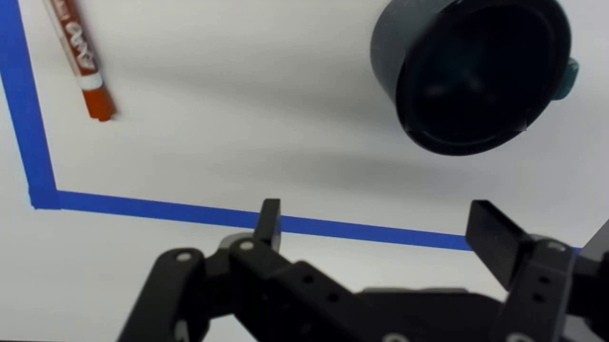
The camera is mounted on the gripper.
(1) From the camera, how far is the marker seen at x=78, y=47?
Solution: approximately 0.257 m
(2) Quick one: how much further out is point x=14, y=195 than point x=152, y=52?
Solution: approximately 0.064 m
(3) Estimate depth: point x=427, y=309.
Solution: approximately 0.089 m
